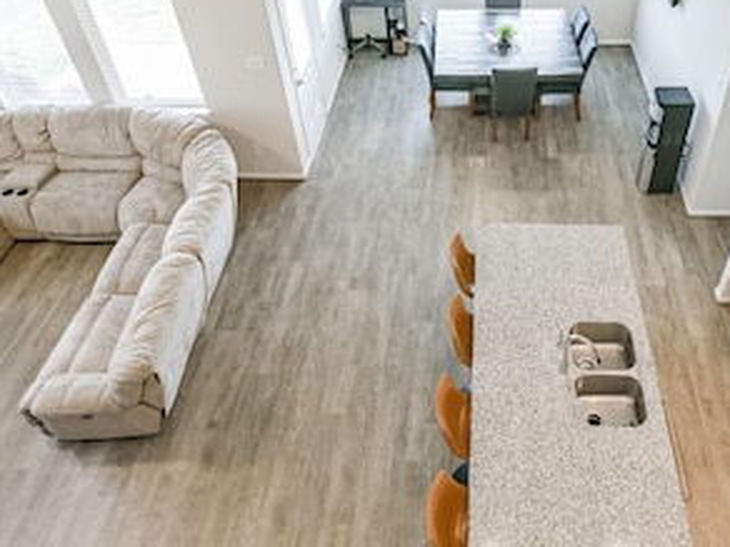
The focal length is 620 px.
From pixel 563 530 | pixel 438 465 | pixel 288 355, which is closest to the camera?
pixel 563 530

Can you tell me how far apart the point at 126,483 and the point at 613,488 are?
10.3ft

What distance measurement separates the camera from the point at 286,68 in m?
5.74

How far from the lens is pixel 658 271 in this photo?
499 centimetres

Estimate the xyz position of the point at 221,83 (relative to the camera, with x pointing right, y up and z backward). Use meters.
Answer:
(-1.25, 1.77, -5.83)

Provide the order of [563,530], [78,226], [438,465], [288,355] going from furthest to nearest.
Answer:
[78,226], [288,355], [438,465], [563,530]

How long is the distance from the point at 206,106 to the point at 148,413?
2.96 metres

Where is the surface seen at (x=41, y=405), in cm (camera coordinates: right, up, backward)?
(-194, -78, -445)

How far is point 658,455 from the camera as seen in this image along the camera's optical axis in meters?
2.94

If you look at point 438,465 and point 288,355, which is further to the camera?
point 288,355

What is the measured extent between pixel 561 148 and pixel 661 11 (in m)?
2.01

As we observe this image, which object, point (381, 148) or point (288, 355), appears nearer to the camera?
point (288, 355)

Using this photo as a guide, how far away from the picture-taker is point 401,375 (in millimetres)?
4727

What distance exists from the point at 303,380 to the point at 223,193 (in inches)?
68.1

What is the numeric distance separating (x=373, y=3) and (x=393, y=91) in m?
1.31

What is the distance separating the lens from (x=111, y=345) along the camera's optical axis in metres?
4.72

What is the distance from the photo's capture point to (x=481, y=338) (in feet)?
11.7

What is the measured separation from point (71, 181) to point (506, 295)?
438 cm

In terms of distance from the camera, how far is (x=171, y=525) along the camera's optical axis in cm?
428

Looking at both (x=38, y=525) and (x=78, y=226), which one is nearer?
(x=38, y=525)

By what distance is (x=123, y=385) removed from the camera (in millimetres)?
4265

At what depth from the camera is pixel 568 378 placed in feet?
10.8

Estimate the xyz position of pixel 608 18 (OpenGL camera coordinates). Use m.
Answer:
(3.33, 3.48, -7.65)
